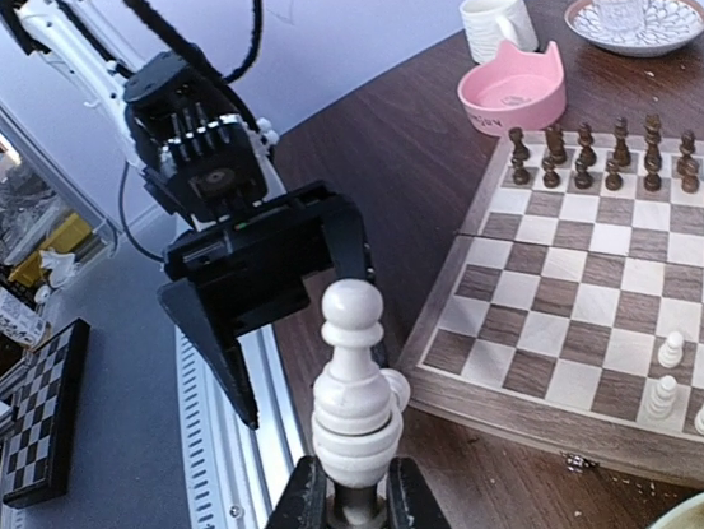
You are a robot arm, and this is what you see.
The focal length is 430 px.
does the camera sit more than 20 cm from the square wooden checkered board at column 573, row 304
yes
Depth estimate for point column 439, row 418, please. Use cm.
29.5 cm or so.
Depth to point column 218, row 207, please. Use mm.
Roughly 177 mm.
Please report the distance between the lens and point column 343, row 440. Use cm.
About 7.7 cm.
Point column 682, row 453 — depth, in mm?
About 180 mm.
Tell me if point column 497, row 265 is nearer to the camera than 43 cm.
yes
